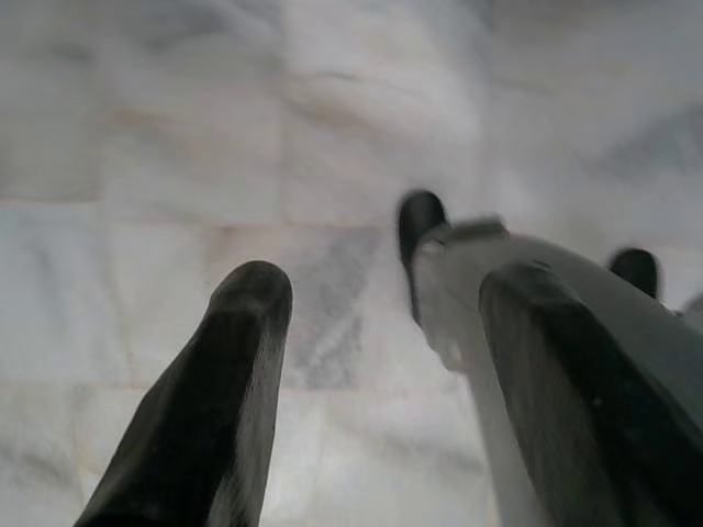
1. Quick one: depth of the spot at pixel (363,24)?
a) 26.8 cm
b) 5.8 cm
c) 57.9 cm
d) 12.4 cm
c) 57.9 cm
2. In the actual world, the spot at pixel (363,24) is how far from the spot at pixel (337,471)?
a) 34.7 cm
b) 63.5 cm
b) 63.5 cm
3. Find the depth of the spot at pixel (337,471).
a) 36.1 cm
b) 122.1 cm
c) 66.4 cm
c) 66.4 cm
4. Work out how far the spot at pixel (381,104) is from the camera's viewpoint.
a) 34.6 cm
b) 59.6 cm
b) 59.6 cm
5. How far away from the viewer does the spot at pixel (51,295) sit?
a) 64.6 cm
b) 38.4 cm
a) 64.6 cm
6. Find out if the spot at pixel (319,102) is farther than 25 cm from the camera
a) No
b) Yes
b) Yes
